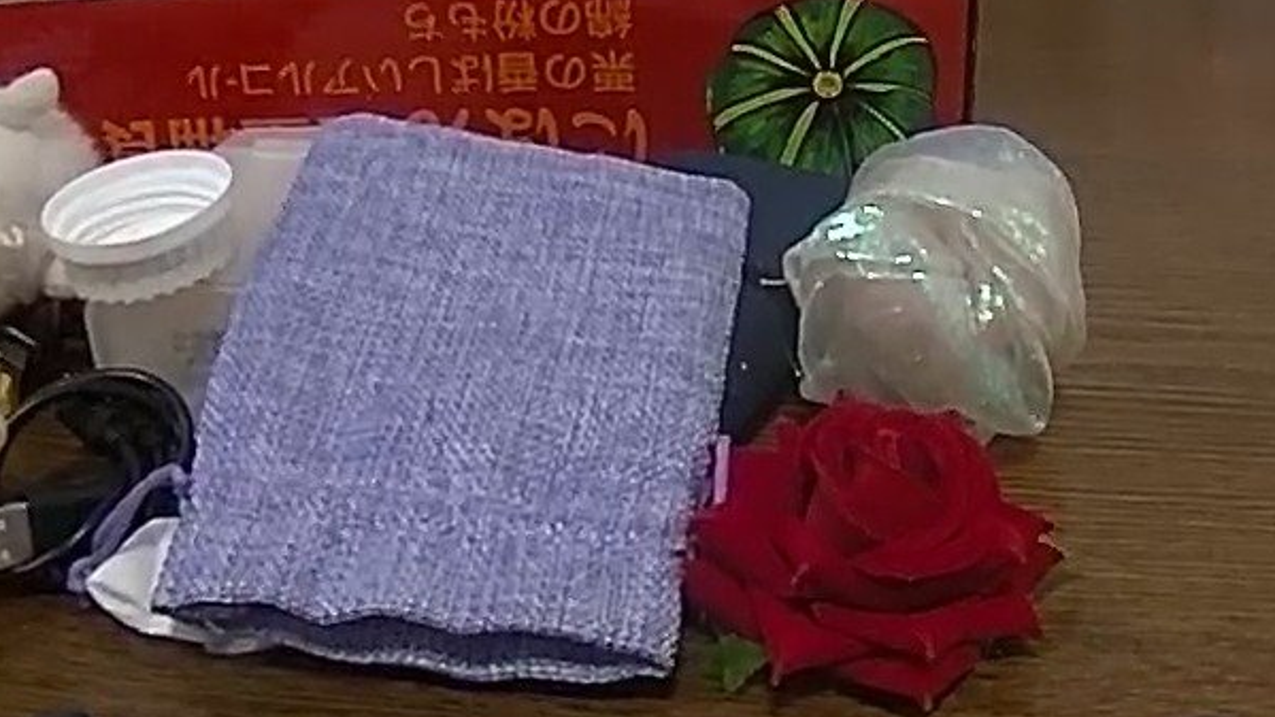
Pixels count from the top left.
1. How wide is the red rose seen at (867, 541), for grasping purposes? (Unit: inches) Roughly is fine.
2 in
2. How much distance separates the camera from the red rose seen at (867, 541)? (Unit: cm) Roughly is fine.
25 cm
